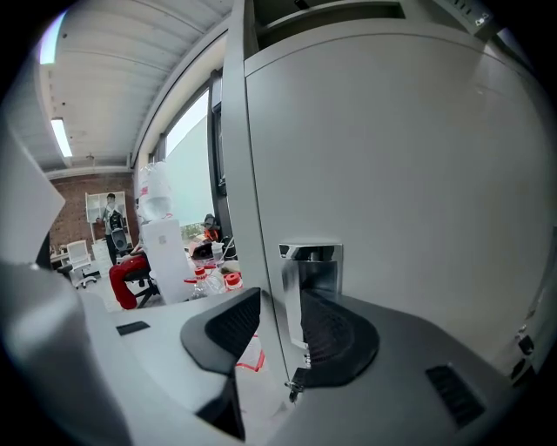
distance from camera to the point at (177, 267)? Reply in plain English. Maybe 871 mm.
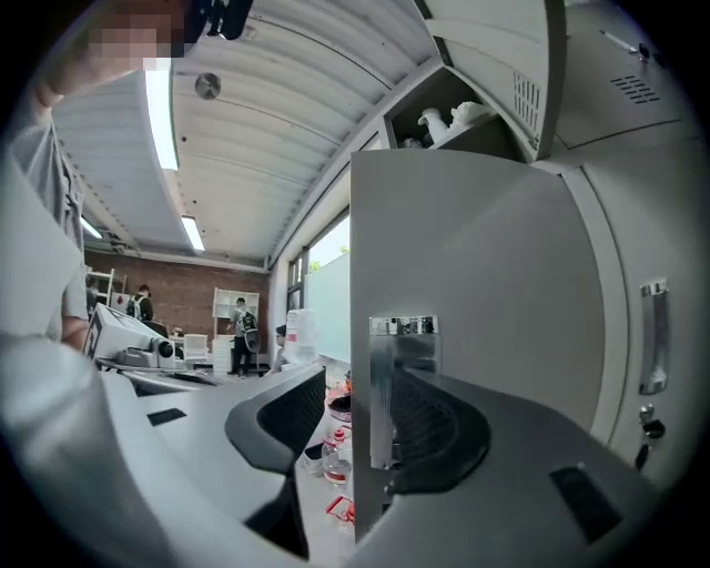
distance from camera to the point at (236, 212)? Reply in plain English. Maybe 2267 mm.
